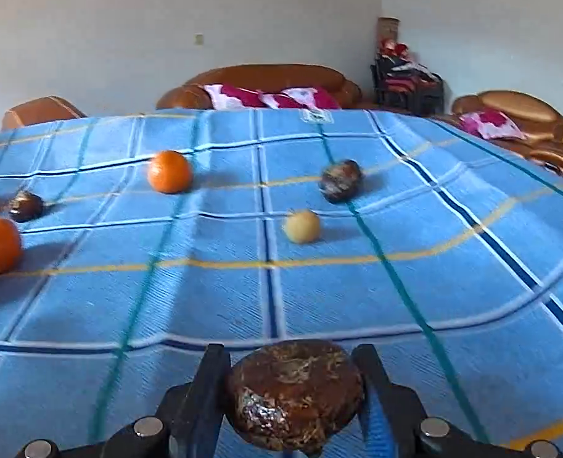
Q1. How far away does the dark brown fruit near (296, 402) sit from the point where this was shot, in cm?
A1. 8.6 centimeters

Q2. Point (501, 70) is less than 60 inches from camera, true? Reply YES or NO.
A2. NO

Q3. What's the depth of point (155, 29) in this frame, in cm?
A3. 248.6 centimeters

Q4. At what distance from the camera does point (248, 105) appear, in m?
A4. 2.501 meters

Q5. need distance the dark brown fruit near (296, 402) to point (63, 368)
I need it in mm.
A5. 132 millimeters

